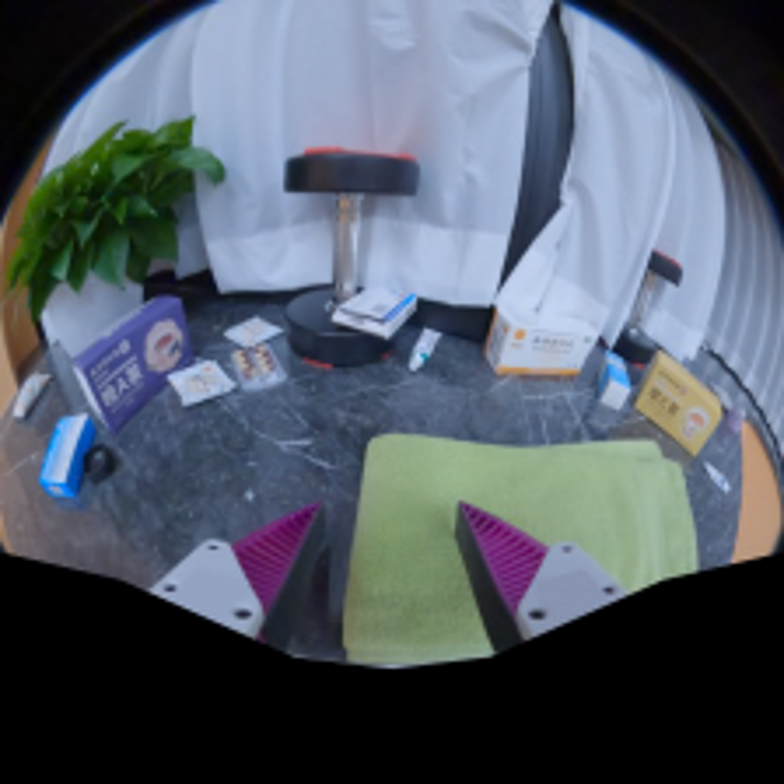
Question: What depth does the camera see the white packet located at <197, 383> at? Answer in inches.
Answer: 12.8 inches

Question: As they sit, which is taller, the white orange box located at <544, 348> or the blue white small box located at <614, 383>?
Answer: the white orange box

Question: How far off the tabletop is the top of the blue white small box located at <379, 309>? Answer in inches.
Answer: 3.0 inches

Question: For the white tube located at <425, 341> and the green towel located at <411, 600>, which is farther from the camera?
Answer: the white tube

